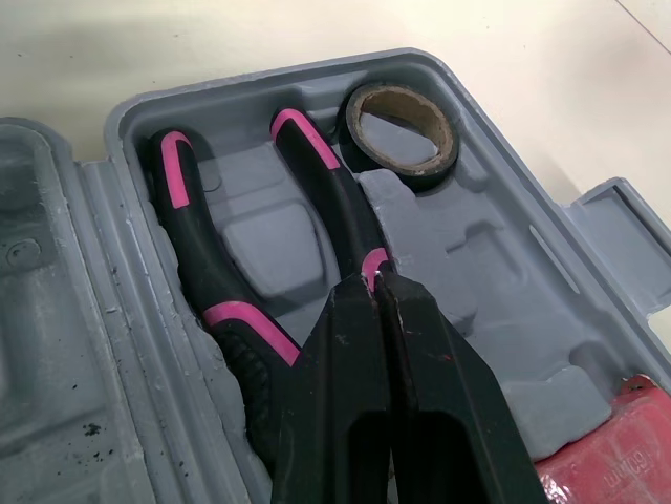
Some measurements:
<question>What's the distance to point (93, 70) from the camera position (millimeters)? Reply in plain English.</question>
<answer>The depth of point (93, 70) is 147 millimeters.</answer>
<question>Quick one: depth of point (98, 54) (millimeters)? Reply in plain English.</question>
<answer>Point (98, 54) is at a depth of 151 millimeters.</answer>
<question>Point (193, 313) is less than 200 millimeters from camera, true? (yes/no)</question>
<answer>yes</answer>
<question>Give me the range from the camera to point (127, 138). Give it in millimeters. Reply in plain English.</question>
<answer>Point (127, 138) sits 116 millimeters from the camera.</answer>
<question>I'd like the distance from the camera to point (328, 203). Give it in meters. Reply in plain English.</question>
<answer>The camera sees point (328, 203) at a depth of 0.122 meters.</answer>
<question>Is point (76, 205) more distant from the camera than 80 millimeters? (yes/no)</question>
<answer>yes</answer>
